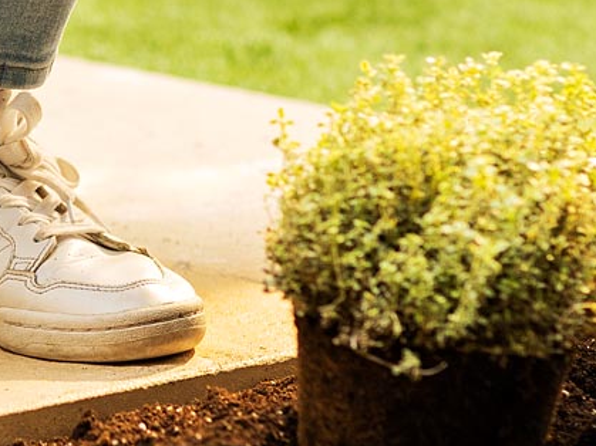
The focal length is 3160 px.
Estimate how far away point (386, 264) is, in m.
1.653
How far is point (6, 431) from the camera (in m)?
1.860
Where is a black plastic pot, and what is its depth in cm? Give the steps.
Location: (424, 428)
Edges: (300, 421), (546, 438)
Span in the image = sqrt((546 - 300)^2 + (438 - 421)^2) = 247 px
Real span ≈ 13.2 cm
Depth = focal length * real span / span in the image = 3160 * 13.2 / 247 = 168.9 cm
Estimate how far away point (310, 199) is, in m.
1.696
